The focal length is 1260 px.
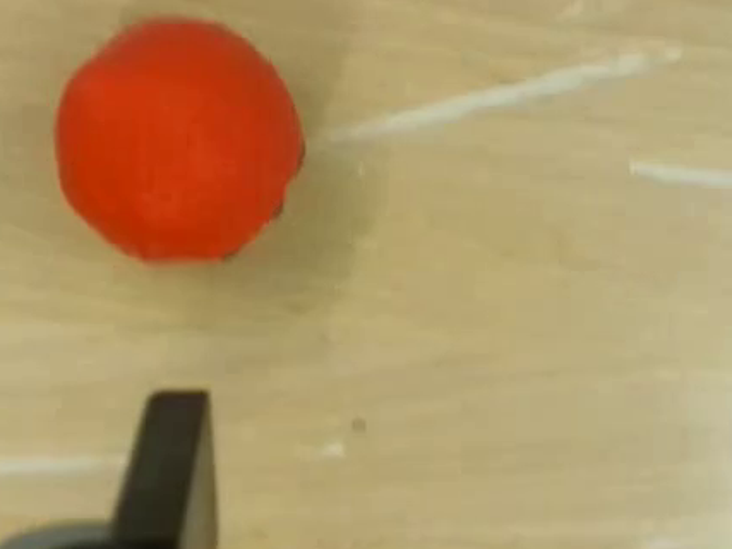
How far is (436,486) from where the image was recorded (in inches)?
10.97

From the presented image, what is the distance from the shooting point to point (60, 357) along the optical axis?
271 mm

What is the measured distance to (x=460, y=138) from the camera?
0.271m

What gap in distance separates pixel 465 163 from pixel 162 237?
0.071 m

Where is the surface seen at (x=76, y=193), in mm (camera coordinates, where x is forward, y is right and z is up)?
(236, -54, 15)

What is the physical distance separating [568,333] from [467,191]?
0.126ft

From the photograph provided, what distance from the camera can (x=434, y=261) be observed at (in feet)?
0.896

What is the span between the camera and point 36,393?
0.271 metres

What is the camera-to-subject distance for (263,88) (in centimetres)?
23.3

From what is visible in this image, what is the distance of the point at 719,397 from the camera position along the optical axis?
0.280 m

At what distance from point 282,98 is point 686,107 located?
91mm

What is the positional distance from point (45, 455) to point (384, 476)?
74mm

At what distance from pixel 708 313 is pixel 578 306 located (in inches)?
1.16

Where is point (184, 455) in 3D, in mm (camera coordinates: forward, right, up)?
(137, -20, -20)

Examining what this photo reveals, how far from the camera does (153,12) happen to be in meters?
0.264

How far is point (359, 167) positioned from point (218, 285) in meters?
0.039

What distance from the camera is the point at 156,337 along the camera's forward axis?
271 mm

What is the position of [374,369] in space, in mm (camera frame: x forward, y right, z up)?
(275, 2, -21)
